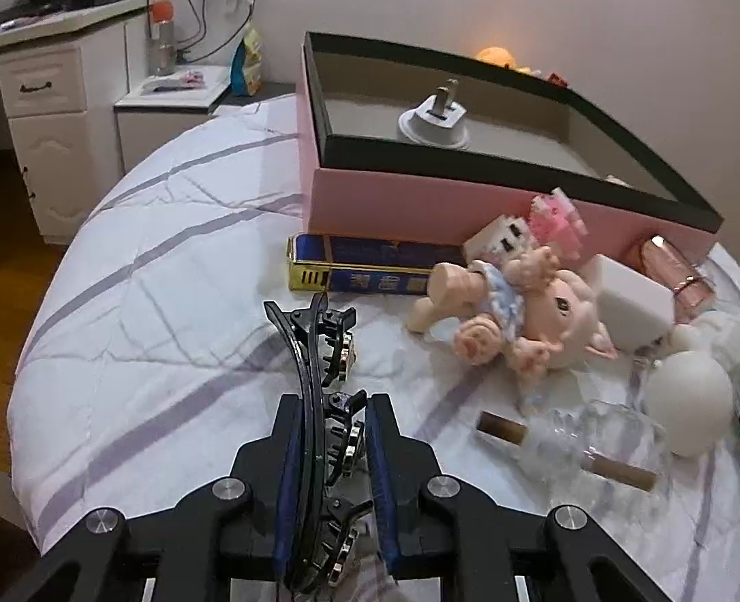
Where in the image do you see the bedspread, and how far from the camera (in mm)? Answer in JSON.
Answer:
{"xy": [177, 369], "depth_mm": 126}

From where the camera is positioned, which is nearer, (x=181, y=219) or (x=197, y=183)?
(x=181, y=219)

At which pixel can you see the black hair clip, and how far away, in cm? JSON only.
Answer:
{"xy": [317, 397], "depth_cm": 11.8}

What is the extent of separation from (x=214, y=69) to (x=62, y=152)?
21.91 inches

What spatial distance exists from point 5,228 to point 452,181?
1653 mm

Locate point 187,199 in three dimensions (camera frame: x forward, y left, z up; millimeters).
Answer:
(193, 91, 51)

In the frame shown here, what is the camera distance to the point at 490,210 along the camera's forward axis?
0.18m

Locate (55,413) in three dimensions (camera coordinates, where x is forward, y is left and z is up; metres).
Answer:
(0.104, 0.100, -0.037)

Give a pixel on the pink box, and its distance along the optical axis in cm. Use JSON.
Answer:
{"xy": [477, 205], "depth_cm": 17.6}

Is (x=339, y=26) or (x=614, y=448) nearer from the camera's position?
(x=614, y=448)

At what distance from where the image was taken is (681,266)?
0.19 m

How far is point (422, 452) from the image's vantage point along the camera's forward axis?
91mm

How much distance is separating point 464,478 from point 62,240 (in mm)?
1424

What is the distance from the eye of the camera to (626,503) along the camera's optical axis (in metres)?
0.12

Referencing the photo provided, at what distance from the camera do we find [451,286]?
138 millimetres

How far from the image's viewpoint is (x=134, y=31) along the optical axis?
91.1 centimetres

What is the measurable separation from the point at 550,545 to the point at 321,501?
0.188 ft

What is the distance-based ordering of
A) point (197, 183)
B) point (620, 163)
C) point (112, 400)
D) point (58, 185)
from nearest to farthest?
point (112, 400), point (197, 183), point (620, 163), point (58, 185)

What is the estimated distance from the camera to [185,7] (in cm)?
104.9

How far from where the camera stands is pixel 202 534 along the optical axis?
0.198 feet
